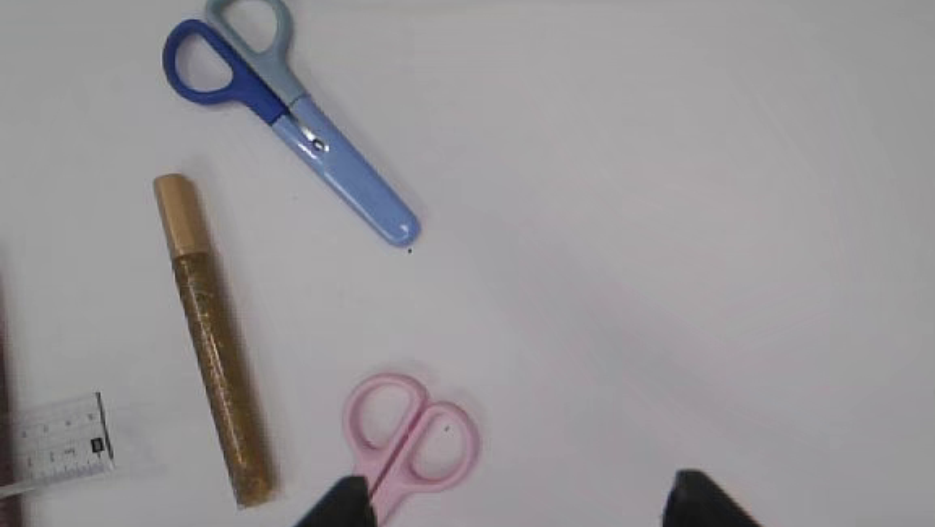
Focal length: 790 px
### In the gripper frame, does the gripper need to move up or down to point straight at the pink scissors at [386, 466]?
In the gripper's frame, pointing straight at the pink scissors at [386, 466] requires the gripper to move down.

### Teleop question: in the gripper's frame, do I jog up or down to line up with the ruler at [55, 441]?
For pointing at the ruler at [55, 441], the required vertical shift in the gripper's own frame is down.

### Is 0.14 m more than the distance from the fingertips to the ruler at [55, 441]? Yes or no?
No

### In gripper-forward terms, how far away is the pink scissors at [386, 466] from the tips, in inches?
Along where the gripper points, the separation between its tips and the pink scissors at [386, 466] is 6.1 in.

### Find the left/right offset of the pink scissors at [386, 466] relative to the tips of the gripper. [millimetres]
The lateral shift required before the jaws line up with the pink scissors at [386, 466] is 46 mm to the left.

